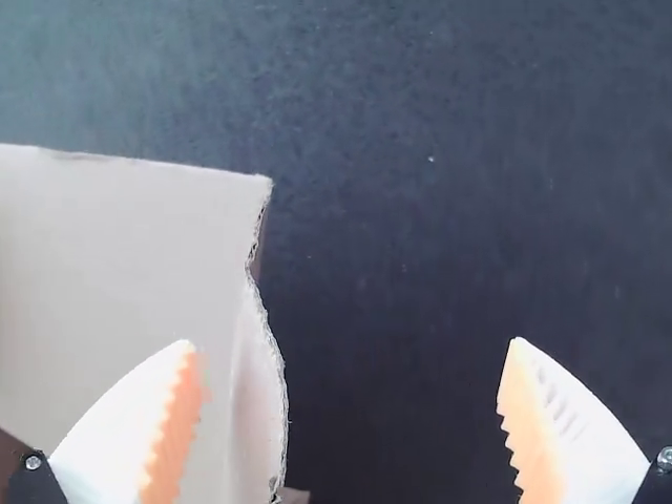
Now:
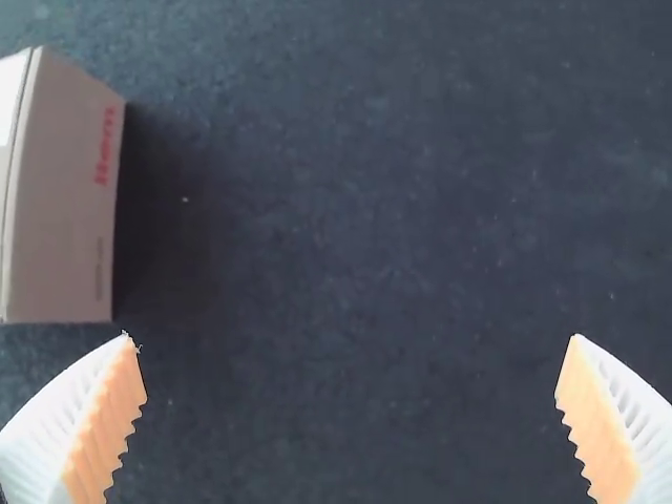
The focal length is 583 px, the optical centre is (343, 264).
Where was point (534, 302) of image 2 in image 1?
out of view
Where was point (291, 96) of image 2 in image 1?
out of view
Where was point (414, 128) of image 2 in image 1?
out of view
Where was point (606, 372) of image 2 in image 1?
on the gripper
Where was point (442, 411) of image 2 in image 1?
out of view
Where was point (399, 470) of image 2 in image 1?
out of view
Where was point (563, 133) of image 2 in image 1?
out of view
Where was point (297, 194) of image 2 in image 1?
out of view
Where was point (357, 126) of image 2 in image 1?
out of view
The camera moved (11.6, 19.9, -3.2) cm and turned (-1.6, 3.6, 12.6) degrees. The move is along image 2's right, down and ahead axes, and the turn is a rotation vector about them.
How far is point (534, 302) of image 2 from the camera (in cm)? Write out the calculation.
In image 1: out of view, so can't triangulate
Depth by eye ~ 25.5 cm
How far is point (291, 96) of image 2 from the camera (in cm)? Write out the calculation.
In image 1: out of view, so can't triangulate
Depth by eye ~ 28.6 cm
